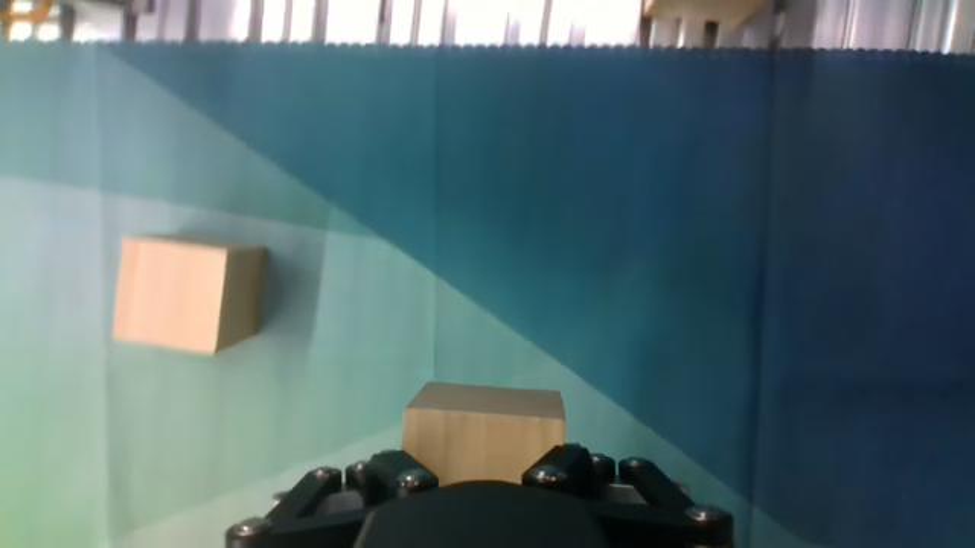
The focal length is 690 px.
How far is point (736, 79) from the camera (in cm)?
42.4
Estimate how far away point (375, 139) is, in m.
0.433
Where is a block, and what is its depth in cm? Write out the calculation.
Location: (191, 280)
Opposite edges: (182, 350), (194, 241)
Size in the image = sqrt((194 - 182)**2 + (350 - 241)**2) = 110 px
Actual size ~ 6.2 cm
Distance = focal length * actual size / size in the image = 690 * 6.2 / 110 = 38.9 cm
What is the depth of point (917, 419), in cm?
43.9
